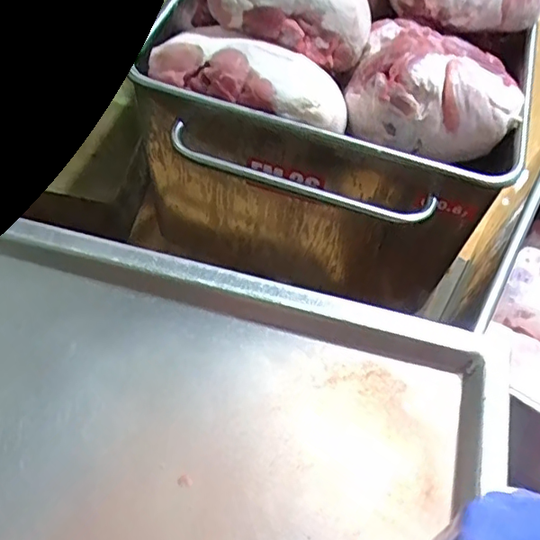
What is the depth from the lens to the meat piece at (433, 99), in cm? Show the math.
Edges: (355, 69), (516, 128)
Physical size across the line of sight ≈ 29.2 cm
Size in pixels = √((516 - 355)² + (128 - 69)²) = 171 px
Focal length ≈ 550 px
Depth = focal length × physical size / size in pixels = 550 × 29.2 / 171 = 93.9 cm
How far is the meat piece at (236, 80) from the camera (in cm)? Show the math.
Edges: (151, 50), (346, 107)
Physical size across the line of sight ≈ 32.7 cm
Size in pixels = √((346 - 151)² + (107 - 50)²) = 203 px
Depth = focal length × physical size / size in pixels = 550 × 32.7 / 203 = 88.6 cm
